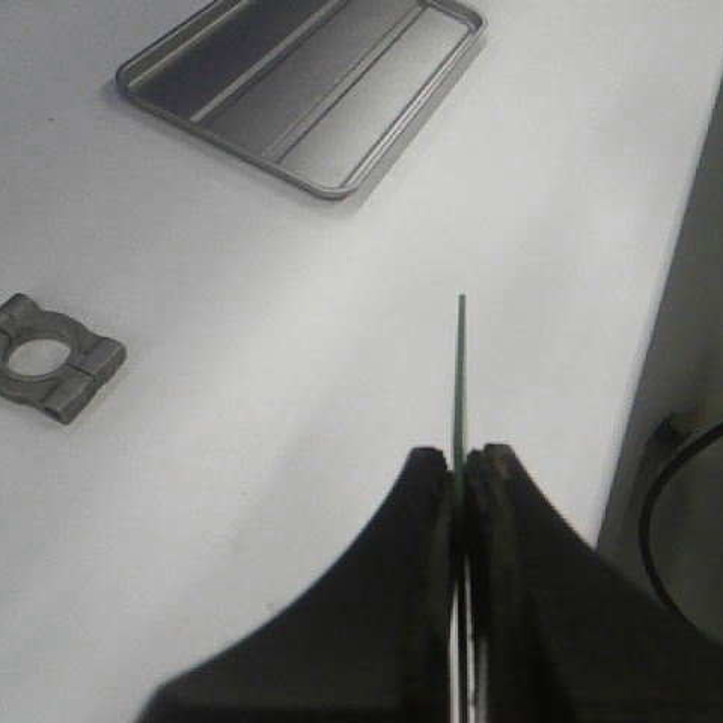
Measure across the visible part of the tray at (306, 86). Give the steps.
Physical size ≈ 17.6 cm
Opposite edges: (130, 99), (430, 99)
Size in the image = 430 − 130 = 300 px
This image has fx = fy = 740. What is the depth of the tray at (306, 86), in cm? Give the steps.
Depth = focal length × physical size ÷ size in the image = 740 × 17.6 ÷ 300 = 43.4 cm
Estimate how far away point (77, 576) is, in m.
0.265
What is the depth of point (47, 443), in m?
0.289
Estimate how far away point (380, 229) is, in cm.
40.4
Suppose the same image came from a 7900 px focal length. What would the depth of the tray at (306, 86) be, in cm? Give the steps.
Depth = focal length × physical size ÷ size in the image = 7900 × 17.6 ÷ 300 = 463.5 cm
